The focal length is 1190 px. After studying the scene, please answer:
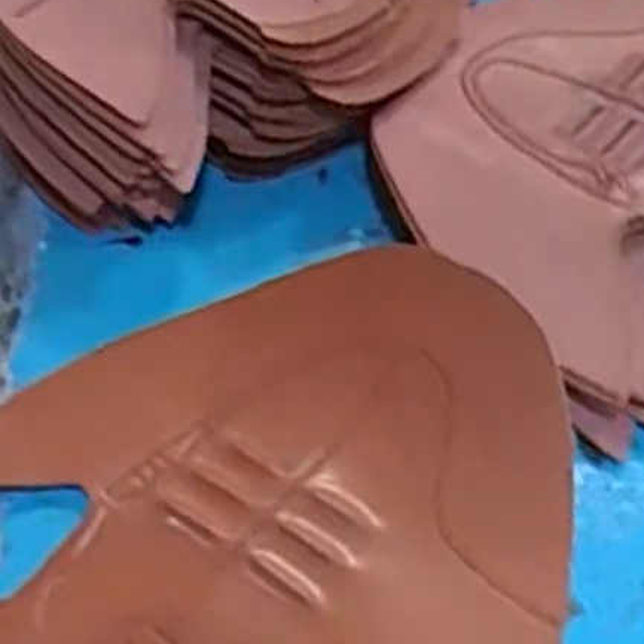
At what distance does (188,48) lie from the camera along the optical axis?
41.8 cm

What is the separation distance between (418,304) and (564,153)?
2.98 inches

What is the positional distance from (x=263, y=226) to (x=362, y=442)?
107mm

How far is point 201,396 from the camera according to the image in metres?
0.364

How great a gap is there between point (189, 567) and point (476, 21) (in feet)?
0.793

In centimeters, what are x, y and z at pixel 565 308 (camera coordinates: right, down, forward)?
(7.4, -0.4, 36.1)

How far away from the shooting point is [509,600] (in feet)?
1.045

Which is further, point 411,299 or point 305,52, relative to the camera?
point 305,52

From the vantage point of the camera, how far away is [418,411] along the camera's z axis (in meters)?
0.354

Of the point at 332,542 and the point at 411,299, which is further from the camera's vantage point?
the point at 411,299

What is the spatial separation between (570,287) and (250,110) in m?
0.134

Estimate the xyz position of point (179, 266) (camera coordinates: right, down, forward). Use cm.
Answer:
(-5.0, -1.9, 41.7)

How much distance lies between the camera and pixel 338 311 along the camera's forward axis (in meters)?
0.378

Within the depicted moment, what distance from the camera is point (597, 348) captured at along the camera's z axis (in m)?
0.356

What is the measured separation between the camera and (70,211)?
0.422 meters

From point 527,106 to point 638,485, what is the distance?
5.63 inches

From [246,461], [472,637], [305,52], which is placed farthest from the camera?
[305,52]

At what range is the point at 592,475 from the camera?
338 mm

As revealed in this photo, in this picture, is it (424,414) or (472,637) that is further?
(424,414)

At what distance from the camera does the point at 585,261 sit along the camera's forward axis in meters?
0.367

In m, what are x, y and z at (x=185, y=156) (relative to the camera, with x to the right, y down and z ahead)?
(-0.046, -0.055, 0.391)

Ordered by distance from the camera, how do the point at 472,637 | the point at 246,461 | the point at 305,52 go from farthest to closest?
1. the point at 305,52
2. the point at 246,461
3. the point at 472,637

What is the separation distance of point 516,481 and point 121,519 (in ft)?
0.365
